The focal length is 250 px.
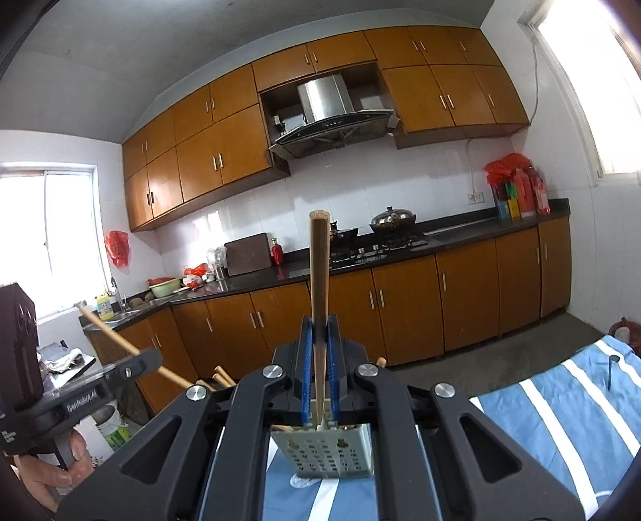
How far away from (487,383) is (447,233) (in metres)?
1.03

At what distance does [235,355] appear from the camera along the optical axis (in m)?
1.64

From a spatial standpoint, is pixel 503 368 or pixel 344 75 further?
pixel 344 75

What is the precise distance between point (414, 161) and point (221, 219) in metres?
1.74

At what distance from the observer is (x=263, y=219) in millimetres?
2036

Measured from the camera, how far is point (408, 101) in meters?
1.35

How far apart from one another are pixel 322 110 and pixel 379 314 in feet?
4.61

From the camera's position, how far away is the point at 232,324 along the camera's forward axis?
5.212 ft

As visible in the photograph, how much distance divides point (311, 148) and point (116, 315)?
6.690 feet

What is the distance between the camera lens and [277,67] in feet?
4.71

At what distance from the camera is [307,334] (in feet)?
0.34

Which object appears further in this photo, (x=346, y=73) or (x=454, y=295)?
(x=346, y=73)

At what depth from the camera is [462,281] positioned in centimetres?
128.6

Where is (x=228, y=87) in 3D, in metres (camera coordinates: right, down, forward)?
(-0.734, -1.381, 1.519)

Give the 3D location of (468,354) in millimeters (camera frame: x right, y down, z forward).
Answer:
(981, 624, 1344)

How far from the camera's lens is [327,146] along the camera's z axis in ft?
5.72

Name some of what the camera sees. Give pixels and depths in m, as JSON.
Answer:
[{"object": "perforated grey holder", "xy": [325, 453], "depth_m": 0.270}]

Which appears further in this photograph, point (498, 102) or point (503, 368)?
point (498, 102)
